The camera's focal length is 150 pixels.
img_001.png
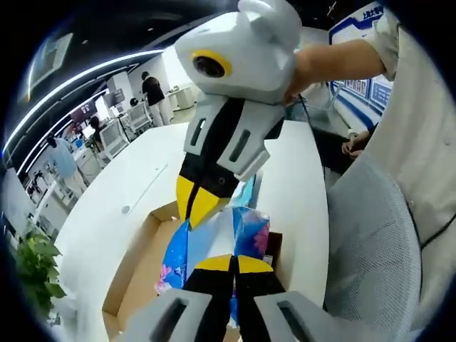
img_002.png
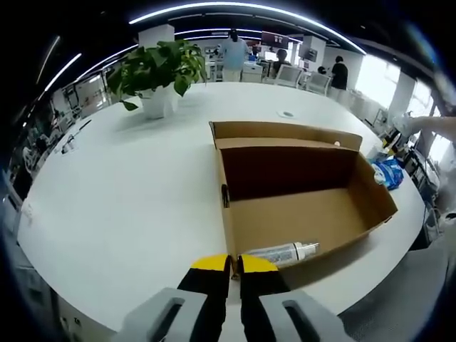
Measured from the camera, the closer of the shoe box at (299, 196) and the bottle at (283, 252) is the bottle.
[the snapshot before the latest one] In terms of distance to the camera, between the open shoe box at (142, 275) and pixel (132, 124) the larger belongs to pixel (132, 124).
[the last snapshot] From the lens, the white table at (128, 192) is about 0.25m away.
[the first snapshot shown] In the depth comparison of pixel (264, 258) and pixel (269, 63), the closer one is pixel (269, 63).
